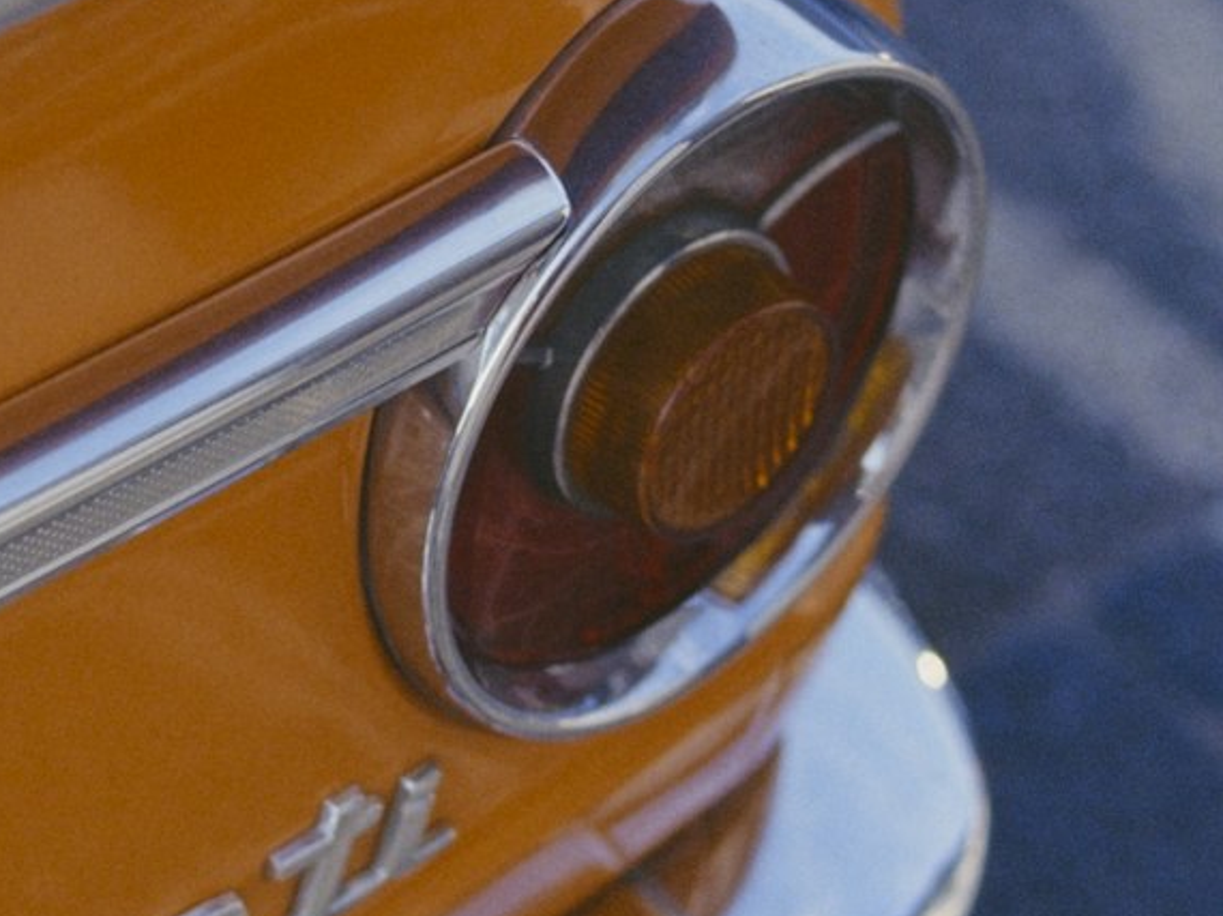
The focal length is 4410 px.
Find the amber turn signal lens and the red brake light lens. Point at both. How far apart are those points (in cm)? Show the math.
Amber turn signal lens: at (698, 393), depth ≈ 76.1 cm
Red brake light lens: at (679, 355), depth ≈ 75.7 cm
Offset across the image ≈ 0.8 cm
Depth offset = 76.1 - 75.7 = 0.4 cm
Straight-line distance = √(offset across the image² + depth offset²) = √(0.8² + 0.4²) = 0.9 cm
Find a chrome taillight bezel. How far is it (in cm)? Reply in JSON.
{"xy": [623, 172], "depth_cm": 72.8}
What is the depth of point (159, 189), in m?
0.686
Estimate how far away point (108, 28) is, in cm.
66.8
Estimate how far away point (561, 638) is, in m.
0.818
